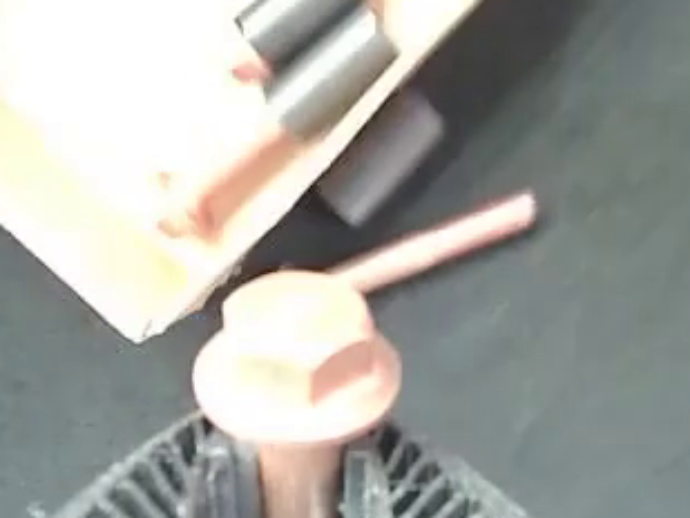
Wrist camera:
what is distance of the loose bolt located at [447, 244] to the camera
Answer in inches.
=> The camera sees the loose bolt located at [447, 244] at a depth of 10.5 in.
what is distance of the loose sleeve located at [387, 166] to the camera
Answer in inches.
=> The camera sees the loose sleeve located at [387, 166] at a depth of 10.3 in.
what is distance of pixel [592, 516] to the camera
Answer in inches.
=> The camera sees pixel [592, 516] at a depth of 10.6 in.
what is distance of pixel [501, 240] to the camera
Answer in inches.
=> The camera sees pixel [501, 240] at a depth of 10.6 in.
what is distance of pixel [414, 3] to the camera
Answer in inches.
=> The camera sees pixel [414, 3] at a depth of 10.3 in.
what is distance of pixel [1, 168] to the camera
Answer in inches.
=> The camera sees pixel [1, 168] at a depth of 10.3 in.
